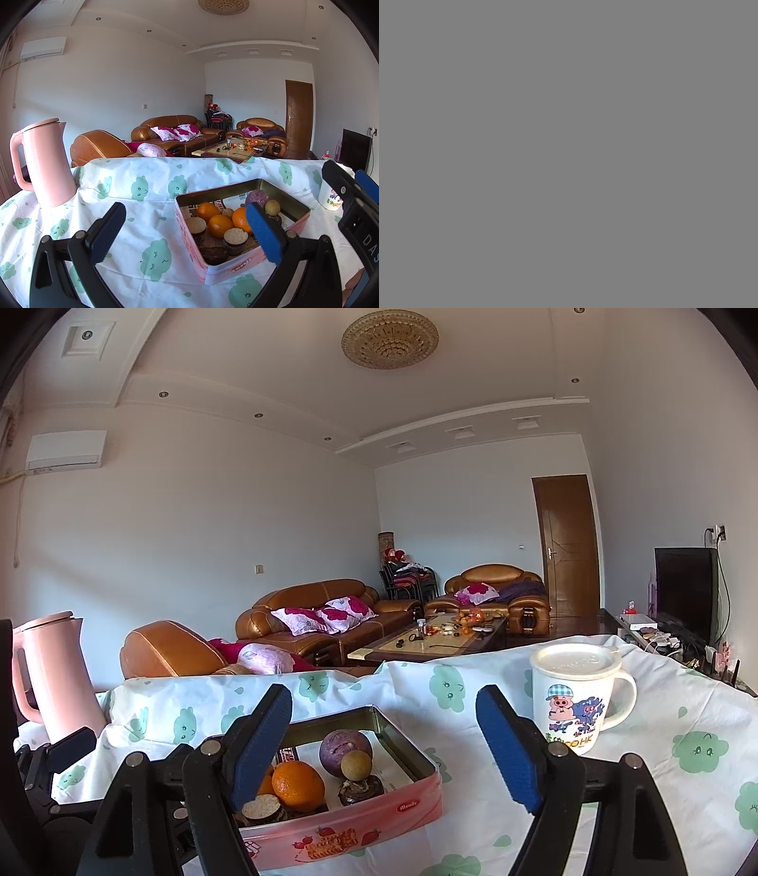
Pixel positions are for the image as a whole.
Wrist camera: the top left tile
closer one? the small tan fruit at (x=272, y=207) / the pink tin at (x=214, y=267)
the pink tin

distance the pink tin at (x=214, y=267) and the spot at (x=168, y=147)
Measure in m.
2.03 m

Estimate depth: the cloud-print tablecloth at (x=147, y=225). Measure in m.
0.23 m

Depth reading at the purple fruit at (x=256, y=196)? Measure in m.
0.22 m

Do you think the spot at (x=65, y=112) or the spot at (x=250, y=117) is closer to the camera?
the spot at (x=65, y=112)

I'd like to know the distance between the small tan fruit at (x=272, y=207) and the purple fruit at (x=256, y=196). Measure in m.
0.04 m

